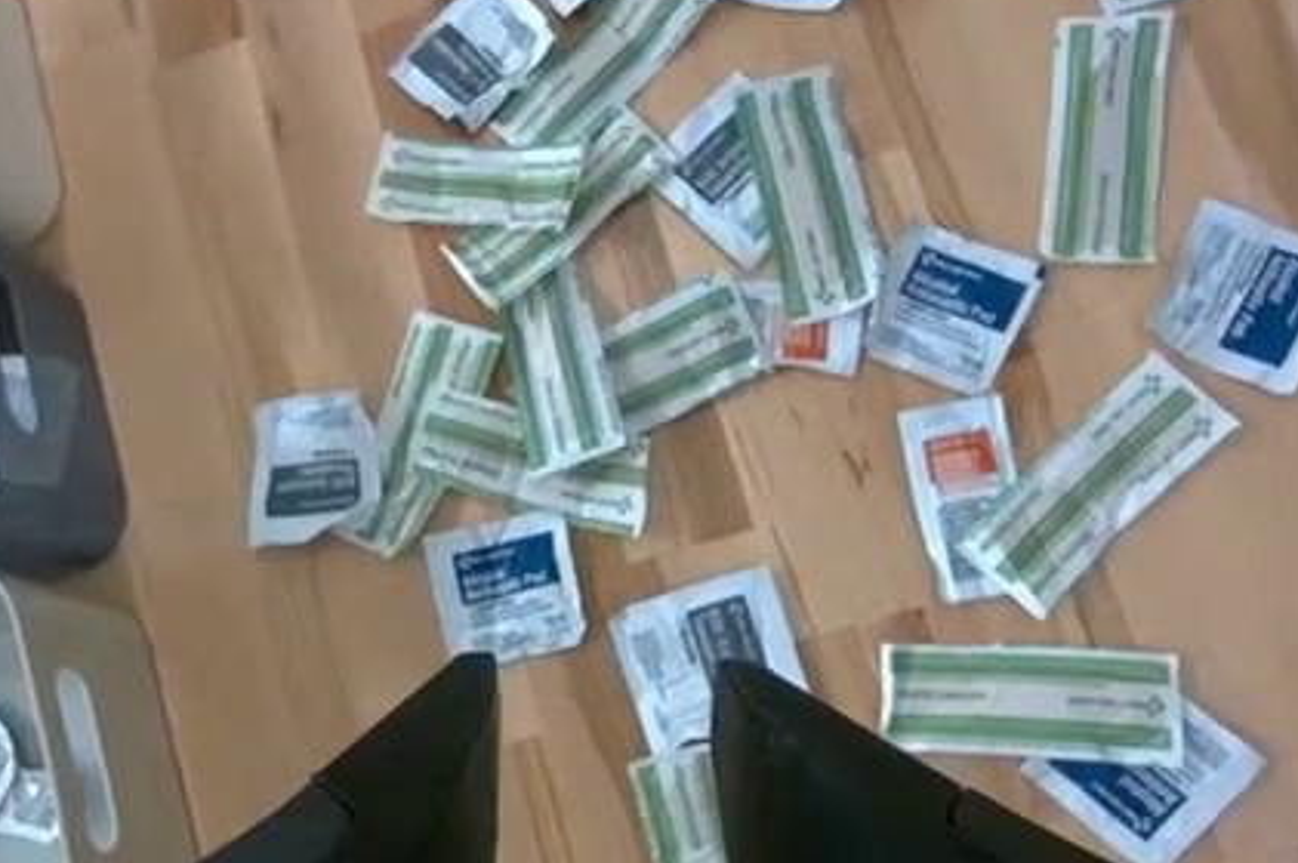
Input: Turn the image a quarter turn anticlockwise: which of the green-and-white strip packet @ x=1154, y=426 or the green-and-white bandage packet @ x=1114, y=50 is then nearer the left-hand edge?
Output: the green-and-white bandage packet
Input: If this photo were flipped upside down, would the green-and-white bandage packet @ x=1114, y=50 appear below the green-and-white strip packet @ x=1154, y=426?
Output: yes
